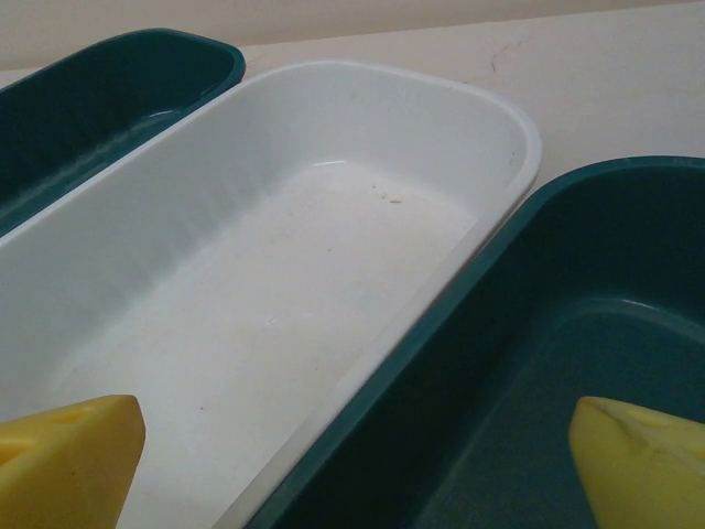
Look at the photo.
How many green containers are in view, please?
Two green containers

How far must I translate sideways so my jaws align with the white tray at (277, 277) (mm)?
40 millimetres left.

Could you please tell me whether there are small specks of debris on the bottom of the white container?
Yes, there are a few small specks on the bottom of the white container.

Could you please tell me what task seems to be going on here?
Possibly reaching toward the bins

